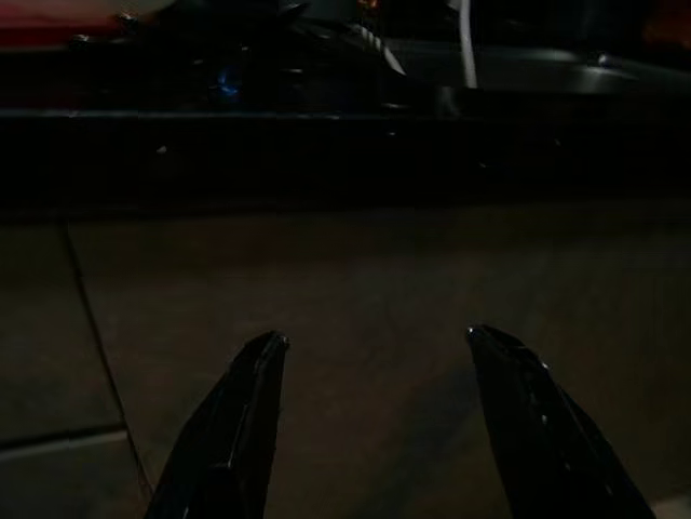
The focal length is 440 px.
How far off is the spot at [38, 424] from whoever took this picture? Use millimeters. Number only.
320

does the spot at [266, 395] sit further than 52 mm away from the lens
yes

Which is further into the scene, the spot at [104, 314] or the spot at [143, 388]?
spot at [143, 388]

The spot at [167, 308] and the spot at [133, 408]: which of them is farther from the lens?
spot at [133, 408]

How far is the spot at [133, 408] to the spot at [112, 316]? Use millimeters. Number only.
95

